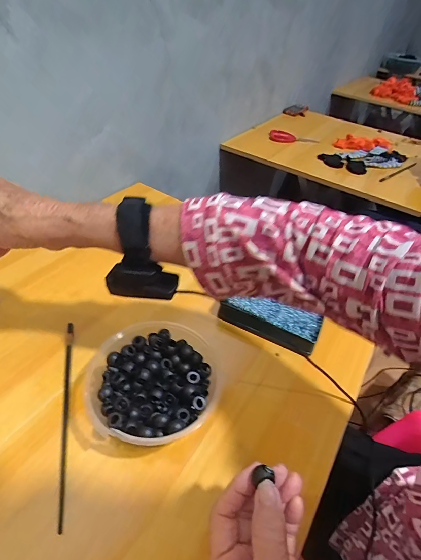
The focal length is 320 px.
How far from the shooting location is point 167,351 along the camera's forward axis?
0.373 metres

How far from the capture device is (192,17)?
2.292 feet

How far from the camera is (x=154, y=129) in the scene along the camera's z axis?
734 mm

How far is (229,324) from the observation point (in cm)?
46.9

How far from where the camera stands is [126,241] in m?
0.286

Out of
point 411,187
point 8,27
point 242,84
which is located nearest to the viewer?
point 8,27

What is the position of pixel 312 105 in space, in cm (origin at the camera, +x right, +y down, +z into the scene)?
(75.8, -130.6, 234.8)

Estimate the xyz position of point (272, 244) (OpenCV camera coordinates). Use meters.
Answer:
(0.051, -0.030, 0.263)

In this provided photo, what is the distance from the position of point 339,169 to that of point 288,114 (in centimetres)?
49.1

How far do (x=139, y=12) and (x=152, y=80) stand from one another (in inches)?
4.69

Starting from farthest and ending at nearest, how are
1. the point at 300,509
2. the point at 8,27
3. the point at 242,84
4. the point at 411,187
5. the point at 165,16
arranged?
the point at 242,84 > the point at 411,187 > the point at 165,16 > the point at 8,27 > the point at 300,509

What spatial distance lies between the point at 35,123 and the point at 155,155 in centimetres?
29.7

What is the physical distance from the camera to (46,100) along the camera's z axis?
51.1cm

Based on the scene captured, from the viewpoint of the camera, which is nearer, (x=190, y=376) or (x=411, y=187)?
(x=190, y=376)

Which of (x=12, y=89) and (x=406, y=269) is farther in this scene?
(x=12, y=89)

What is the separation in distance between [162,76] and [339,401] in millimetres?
715

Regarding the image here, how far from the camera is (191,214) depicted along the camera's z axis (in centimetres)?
27.5

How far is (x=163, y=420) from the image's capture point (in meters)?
0.322

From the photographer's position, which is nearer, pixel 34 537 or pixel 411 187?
pixel 34 537

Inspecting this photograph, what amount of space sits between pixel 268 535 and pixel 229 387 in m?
0.194

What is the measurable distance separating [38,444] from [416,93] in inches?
87.69

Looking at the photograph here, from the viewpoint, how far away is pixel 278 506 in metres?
0.220

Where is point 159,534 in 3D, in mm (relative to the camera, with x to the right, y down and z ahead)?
(-48, 240, 296)
